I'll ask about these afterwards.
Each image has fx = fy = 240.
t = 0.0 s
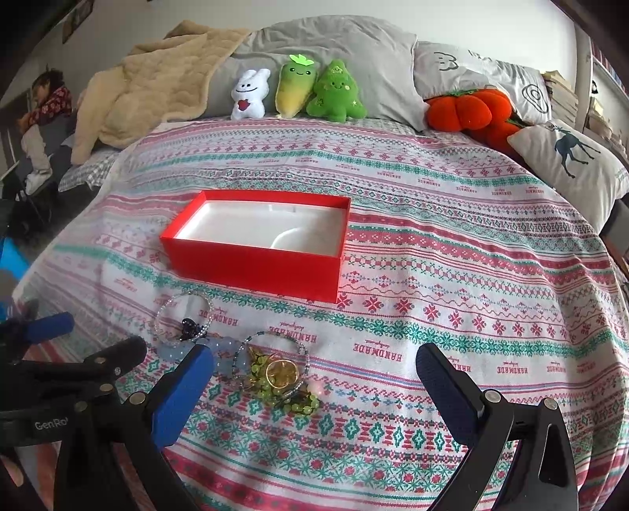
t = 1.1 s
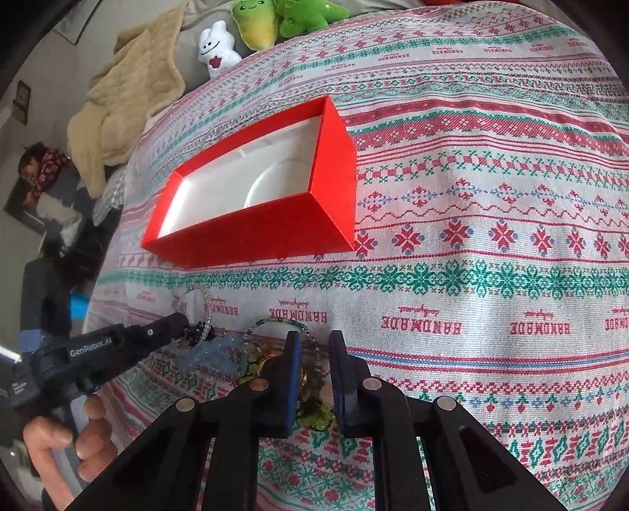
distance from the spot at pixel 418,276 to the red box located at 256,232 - 92 mm
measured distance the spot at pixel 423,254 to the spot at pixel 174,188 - 233 mm
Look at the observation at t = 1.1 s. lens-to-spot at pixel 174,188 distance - 206 mm
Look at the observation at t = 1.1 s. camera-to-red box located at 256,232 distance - 135 mm
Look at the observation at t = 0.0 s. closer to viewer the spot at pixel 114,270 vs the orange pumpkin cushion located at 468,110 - the spot at pixel 114,270
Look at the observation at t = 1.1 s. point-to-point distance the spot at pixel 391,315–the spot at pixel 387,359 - 22 mm
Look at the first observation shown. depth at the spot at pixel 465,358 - 177 mm
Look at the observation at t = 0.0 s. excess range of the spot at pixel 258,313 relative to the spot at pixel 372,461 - 83 mm
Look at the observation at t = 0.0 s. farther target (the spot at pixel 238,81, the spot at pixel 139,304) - the spot at pixel 238,81
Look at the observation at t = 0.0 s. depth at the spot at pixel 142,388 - 146 mm
